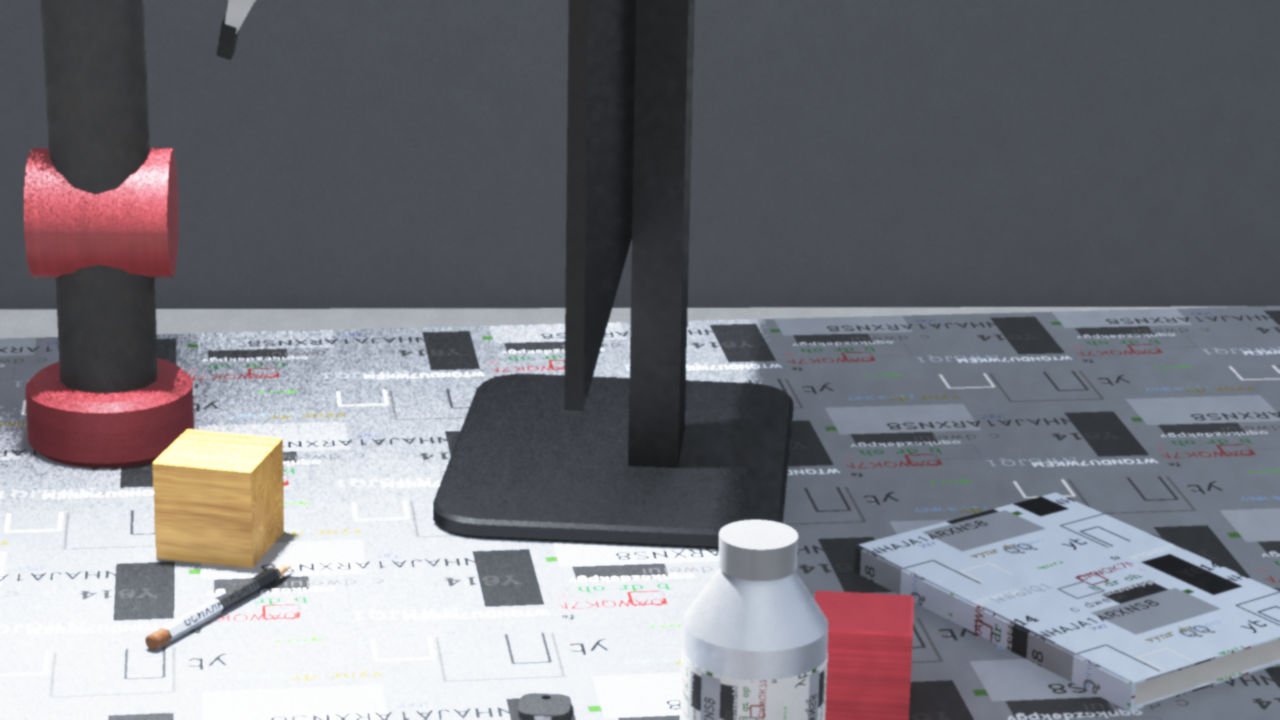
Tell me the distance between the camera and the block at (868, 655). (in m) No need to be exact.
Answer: 1.3
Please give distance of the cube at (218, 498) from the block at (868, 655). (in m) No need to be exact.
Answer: 0.3
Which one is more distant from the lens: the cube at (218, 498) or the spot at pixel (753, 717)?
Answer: cube at (218, 498)
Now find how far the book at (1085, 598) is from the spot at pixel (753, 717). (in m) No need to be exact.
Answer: 0.3
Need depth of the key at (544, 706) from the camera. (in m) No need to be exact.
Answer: 1.3
